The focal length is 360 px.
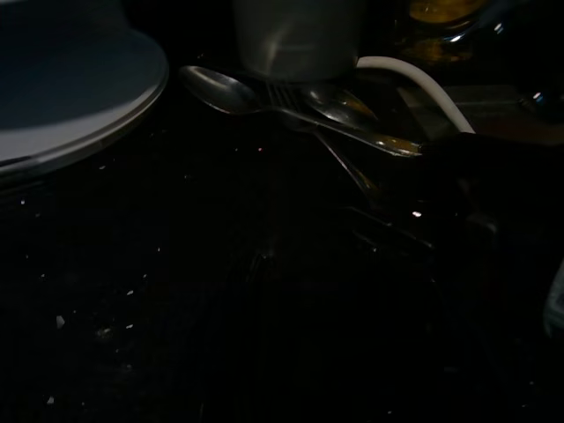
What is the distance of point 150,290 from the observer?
16.4 centimetres

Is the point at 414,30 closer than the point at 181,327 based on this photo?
No

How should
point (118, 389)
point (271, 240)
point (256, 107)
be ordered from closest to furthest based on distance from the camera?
point (118, 389) < point (271, 240) < point (256, 107)

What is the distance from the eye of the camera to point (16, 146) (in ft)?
0.683

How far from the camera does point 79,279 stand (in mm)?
166

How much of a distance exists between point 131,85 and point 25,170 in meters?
0.093

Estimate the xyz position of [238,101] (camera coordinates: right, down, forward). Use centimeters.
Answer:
(-3.6, -8.4, 27.4)

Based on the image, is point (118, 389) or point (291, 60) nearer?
point (118, 389)

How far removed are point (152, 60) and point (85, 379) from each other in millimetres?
237

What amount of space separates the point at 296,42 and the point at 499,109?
19.6cm

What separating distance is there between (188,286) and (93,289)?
4.3 centimetres

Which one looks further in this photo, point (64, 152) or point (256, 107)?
point (256, 107)

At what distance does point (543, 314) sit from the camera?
0.334ft

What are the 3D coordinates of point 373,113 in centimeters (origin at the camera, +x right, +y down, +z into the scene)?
(6.7, -7.5, 27.3)

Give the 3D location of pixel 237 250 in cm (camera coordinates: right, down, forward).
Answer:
(-2.4, 2.0, 18.1)

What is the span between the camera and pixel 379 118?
26.9 cm

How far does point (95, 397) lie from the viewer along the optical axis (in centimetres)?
13.3

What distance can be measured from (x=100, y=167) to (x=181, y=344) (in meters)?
0.129

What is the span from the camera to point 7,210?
195 mm

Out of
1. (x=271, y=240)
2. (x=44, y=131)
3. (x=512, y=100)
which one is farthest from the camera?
(x=512, y=100)

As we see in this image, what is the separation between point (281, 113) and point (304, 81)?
1.91 inches

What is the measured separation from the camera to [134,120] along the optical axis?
9.57 inches

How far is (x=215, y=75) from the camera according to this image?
288 millimetres
